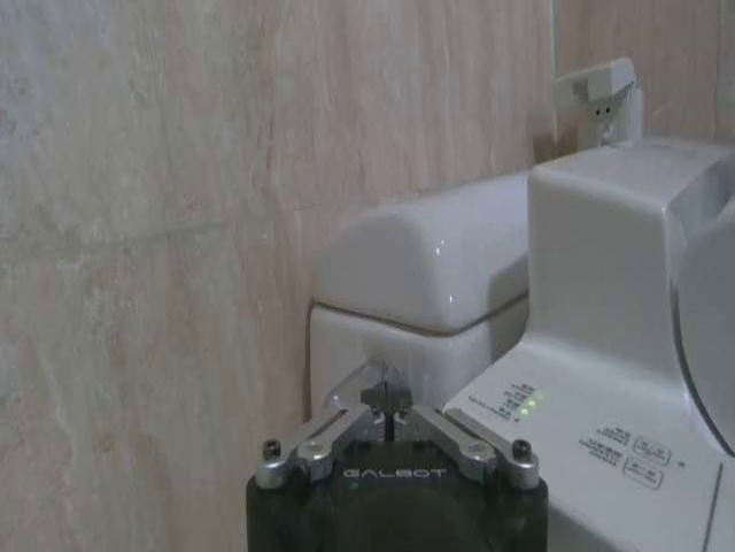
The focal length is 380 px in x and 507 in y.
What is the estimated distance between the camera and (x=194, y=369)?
24.4cm

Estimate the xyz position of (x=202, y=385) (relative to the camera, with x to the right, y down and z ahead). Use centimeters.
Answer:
(-11.3, 5.0, 24.7)

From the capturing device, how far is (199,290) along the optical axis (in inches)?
9.76

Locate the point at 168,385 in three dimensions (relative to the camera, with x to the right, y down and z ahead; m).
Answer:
(-0.128, 0.047, 0.233)

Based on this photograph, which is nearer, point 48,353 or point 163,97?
point 48,353

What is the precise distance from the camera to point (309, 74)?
1.047ft

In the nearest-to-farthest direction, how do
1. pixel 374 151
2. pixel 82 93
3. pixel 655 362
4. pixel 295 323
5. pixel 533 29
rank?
1. pixel 655 362
2. pixel 82 93
3. pixel 295 323
4. pixel 374 151
5. pixel 533 29

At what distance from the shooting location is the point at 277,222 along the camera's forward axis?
29.2 cm

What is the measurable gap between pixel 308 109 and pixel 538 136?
484 millimetres

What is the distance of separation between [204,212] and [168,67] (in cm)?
7.2

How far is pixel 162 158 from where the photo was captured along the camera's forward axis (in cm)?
23.5

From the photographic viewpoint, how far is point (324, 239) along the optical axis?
0.33 meters

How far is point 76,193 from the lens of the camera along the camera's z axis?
0.20 m

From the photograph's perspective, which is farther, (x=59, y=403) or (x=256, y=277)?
(x=256, y=277)

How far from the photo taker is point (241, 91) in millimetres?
274

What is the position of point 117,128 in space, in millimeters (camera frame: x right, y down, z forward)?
(-151, -69, 219)

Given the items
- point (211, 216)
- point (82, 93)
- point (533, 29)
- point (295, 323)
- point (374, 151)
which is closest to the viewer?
point (82, 93)

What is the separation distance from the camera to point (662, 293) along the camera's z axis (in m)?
0.16

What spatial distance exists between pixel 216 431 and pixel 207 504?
35 millimetres

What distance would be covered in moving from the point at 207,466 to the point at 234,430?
2.4cm

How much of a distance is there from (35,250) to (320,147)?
0.660 feet

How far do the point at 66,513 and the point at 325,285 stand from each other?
18.5 centimetres
